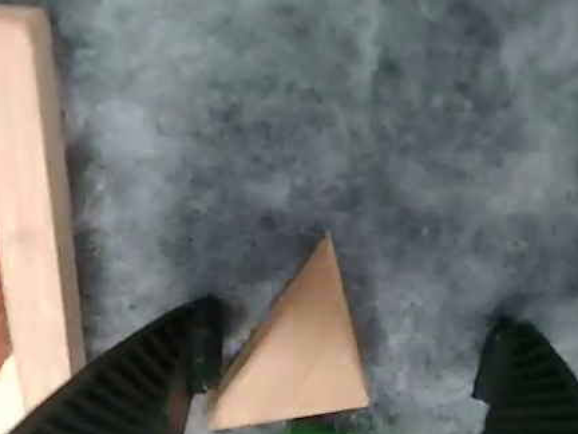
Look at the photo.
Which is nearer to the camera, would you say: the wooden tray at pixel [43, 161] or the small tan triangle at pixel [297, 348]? Going with the wooden tray.
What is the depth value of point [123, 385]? Close to 9.5 cm.
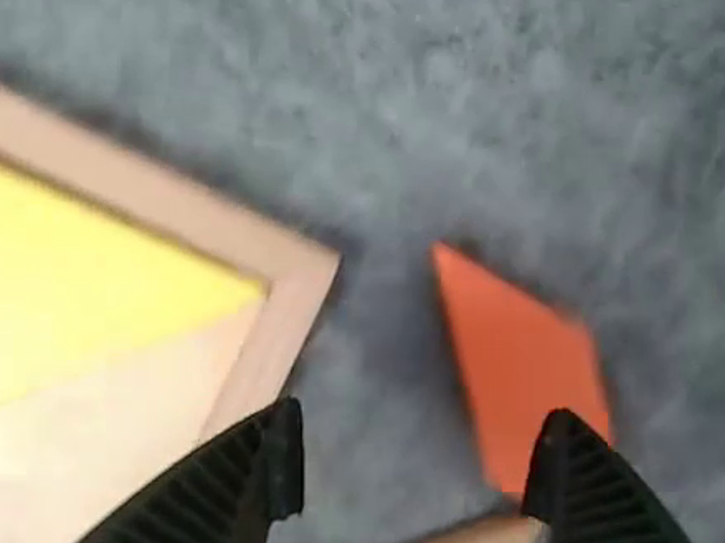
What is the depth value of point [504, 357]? Close to 15.2 cm.
